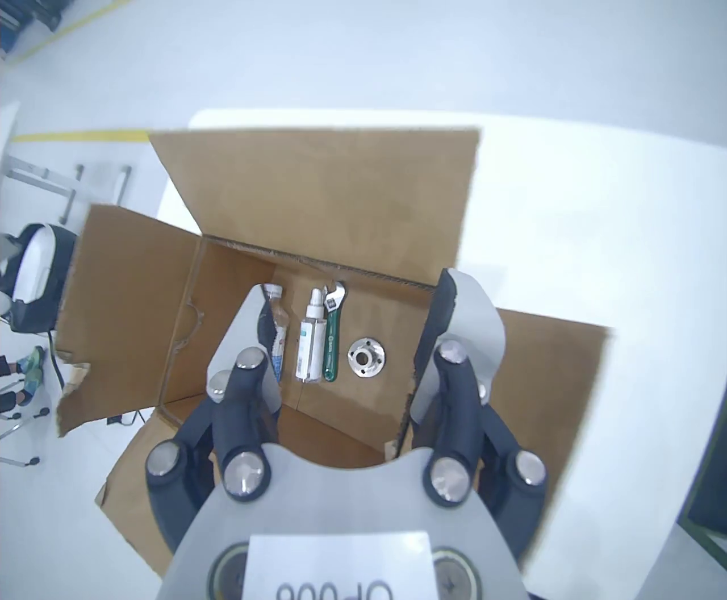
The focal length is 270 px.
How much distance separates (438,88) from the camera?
1.103m

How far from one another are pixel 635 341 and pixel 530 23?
57.57 inches

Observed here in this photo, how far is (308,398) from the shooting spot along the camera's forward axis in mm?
434

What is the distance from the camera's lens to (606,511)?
280 mm

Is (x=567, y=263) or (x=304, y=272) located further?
(x=304, y=272)

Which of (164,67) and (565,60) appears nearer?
(565,60)

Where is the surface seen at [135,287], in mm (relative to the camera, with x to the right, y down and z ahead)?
(-237, -1, 286)

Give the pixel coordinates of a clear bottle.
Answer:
(281, 328)

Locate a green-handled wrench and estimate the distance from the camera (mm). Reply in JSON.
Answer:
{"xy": [331, 334], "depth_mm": 426}

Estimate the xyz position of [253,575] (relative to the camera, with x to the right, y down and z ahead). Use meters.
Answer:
(-0.018, 0.051, 0.044)

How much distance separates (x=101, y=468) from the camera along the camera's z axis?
1464 mm

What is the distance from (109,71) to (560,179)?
11.157 feet

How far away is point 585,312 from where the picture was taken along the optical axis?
33.3 cm

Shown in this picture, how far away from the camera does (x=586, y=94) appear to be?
0.907 m

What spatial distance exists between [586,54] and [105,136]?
9.718ft

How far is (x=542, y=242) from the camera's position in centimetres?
36.5

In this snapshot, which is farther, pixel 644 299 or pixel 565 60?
pixel 565 60

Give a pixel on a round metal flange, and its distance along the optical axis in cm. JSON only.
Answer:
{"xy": [366, 356], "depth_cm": 41.0}

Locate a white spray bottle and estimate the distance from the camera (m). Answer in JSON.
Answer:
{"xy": [310, 341], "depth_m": 0.407}

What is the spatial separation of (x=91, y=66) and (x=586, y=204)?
3.902 metres

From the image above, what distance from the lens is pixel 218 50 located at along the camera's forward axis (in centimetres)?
164.9
